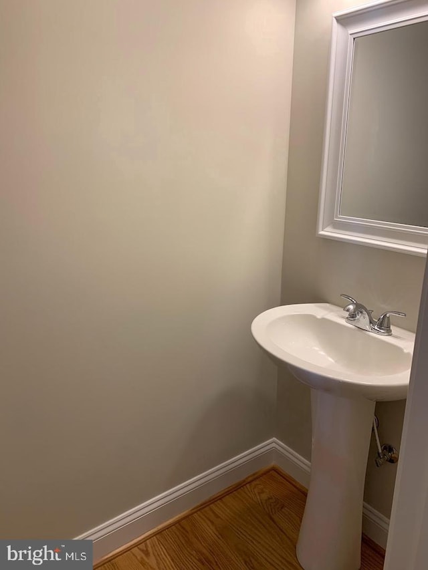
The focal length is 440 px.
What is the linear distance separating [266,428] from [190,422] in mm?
453

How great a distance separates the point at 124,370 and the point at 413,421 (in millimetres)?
1110

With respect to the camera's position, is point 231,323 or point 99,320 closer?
point 99,320

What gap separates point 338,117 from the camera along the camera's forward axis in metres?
1.52

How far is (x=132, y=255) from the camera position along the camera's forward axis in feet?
4.68

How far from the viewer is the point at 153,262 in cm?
148

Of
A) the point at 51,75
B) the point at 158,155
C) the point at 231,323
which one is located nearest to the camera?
the point at 51,75

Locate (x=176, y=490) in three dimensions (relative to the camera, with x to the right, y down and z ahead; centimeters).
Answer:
(-15, 83, 176)

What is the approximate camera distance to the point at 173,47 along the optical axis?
53.1 inches

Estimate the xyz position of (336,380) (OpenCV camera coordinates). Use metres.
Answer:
(0.31, 0.25, 1.12)

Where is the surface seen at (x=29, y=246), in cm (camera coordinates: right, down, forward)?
(-52, -11, 123)

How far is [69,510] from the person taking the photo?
1.49 meters

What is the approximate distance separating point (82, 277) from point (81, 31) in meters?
0.69

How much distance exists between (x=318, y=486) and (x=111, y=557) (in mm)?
799

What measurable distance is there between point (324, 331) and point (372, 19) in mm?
1024

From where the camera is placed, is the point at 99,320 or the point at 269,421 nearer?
the point at 99,320

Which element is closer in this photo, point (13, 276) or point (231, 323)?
point (13, 276)

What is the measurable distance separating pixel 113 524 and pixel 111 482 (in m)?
0.17

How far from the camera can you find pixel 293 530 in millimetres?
1708

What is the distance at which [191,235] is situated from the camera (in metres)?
1.55

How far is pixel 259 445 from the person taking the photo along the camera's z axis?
2.01 m

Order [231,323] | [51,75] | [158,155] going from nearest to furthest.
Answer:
[51,75] → [158,155] → [231,323]

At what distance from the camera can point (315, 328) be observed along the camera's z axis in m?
1.57
